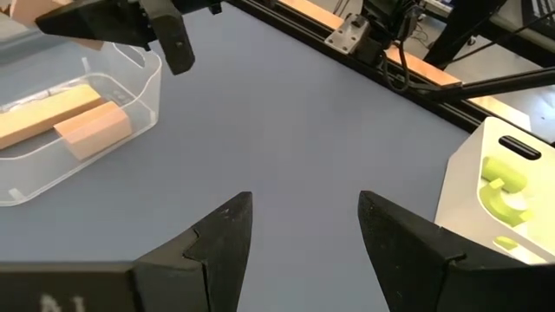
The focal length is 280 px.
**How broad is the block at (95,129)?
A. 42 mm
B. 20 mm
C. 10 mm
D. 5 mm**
A

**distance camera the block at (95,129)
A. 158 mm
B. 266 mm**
B

